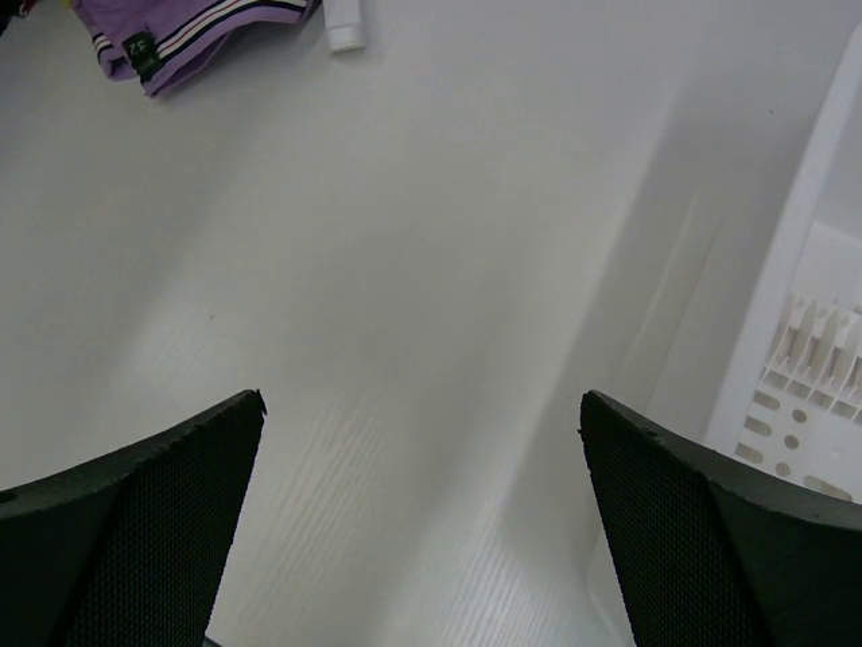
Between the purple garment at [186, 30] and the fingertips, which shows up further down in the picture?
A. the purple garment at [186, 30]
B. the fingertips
B

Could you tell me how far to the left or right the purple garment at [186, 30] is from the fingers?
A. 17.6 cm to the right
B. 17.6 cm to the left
B

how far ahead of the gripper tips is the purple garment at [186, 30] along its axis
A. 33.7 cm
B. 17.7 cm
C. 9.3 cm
A

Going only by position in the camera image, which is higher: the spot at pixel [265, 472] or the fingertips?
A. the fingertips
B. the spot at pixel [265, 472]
A

